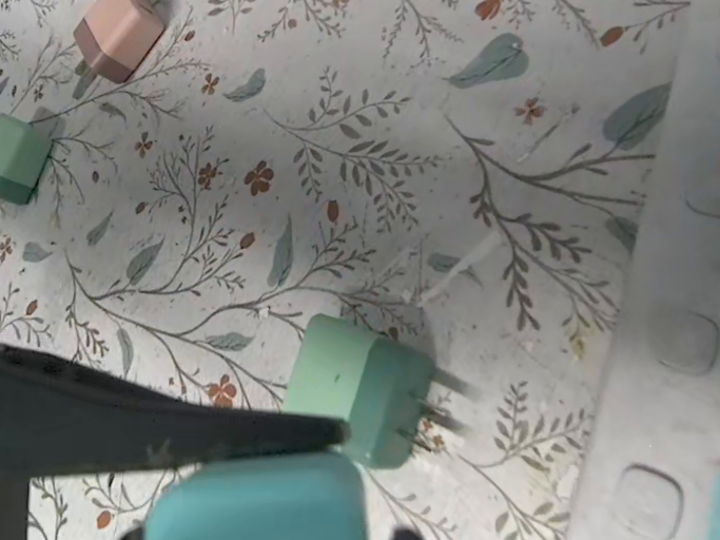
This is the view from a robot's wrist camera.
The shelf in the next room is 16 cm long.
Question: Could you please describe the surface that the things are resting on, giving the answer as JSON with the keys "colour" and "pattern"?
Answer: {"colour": "white", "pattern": "leaves, branches and small flowers"}

Question: depth from camera for the green plug at (x=354, y=390)
Report lengths in mm. Return JSON.
Answer: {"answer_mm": 267}

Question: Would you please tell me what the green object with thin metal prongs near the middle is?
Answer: It looks like a green power plug or charger.

Question: Tell me: the point at (x=530, y=85) or the point at (x=297, y=10), which is nearer the camera? Return JSON.
Answer: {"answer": "point at (x=530, y=85)"}

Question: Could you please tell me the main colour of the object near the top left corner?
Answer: Pink

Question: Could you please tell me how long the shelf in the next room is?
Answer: 16 cm

